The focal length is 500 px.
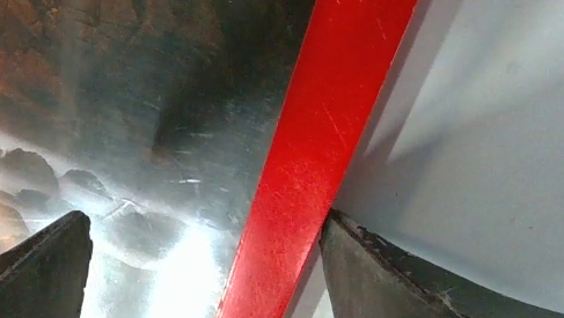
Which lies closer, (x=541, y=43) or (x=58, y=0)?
(x=541, y=43)

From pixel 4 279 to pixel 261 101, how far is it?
80 mm

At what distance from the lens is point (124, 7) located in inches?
5.50

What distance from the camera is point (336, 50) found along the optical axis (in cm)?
11.8

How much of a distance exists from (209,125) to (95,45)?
0.142 ft

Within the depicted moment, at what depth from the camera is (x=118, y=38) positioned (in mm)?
144

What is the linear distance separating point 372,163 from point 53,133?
0.108 metres

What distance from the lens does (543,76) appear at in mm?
110

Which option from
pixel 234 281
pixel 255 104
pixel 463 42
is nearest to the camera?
pixel 463 42

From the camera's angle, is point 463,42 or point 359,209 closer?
point 463,42

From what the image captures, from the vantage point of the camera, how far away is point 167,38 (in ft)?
0.459

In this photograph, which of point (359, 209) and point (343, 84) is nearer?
point (343, 84)

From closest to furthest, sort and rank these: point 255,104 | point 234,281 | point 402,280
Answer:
point 402,280 → point 255,104 → point 234,281

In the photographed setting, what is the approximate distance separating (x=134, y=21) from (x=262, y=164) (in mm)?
56

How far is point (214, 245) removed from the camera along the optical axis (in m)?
0.169

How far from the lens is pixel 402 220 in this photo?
0.454ft

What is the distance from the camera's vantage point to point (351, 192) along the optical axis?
5.76 inches

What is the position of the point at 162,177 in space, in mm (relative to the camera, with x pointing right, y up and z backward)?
(-40, -6, -162)

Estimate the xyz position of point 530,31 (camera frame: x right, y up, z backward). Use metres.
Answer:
(0.050, 0.026, -0.110)

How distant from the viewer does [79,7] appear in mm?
143

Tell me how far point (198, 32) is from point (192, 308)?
104 mm

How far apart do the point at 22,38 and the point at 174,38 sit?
0.056m

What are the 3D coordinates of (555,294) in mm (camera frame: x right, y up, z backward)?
(60, -30, -119)
